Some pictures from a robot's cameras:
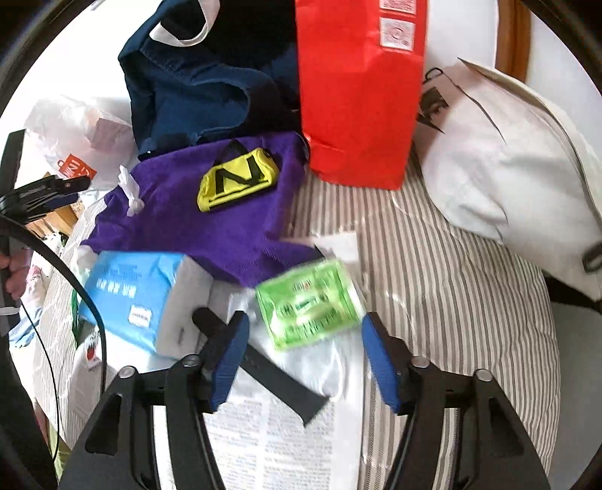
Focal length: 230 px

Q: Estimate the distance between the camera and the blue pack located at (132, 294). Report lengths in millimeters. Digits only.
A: 157
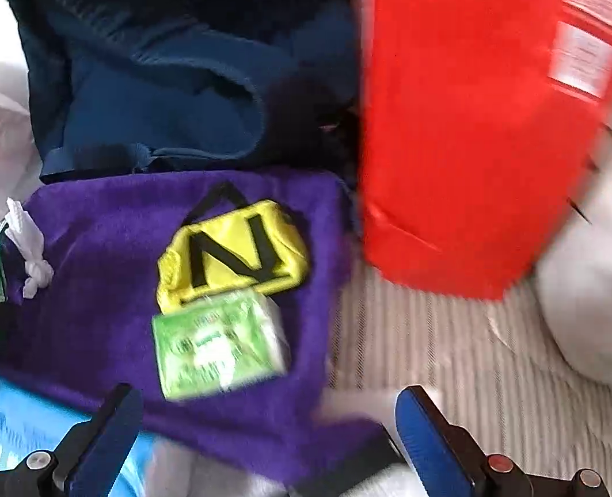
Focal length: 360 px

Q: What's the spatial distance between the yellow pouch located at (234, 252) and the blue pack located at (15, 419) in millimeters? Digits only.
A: 185
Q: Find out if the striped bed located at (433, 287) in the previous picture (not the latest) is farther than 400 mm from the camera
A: no
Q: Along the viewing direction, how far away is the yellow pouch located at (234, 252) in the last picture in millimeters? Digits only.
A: 250
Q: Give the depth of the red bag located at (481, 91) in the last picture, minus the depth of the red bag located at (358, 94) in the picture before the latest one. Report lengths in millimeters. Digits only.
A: -35
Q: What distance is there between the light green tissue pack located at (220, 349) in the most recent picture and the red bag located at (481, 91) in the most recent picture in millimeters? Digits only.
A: 189
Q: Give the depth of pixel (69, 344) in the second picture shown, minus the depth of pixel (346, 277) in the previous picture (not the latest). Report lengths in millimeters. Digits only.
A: 51
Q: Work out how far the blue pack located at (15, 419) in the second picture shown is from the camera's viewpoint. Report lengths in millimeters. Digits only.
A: 130
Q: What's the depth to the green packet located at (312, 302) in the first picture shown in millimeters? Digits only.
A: 168
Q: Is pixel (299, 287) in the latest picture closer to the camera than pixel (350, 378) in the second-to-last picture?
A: no
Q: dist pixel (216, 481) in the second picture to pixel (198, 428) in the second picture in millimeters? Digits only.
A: 43
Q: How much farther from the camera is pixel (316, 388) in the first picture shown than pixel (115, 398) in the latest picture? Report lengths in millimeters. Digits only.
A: 73
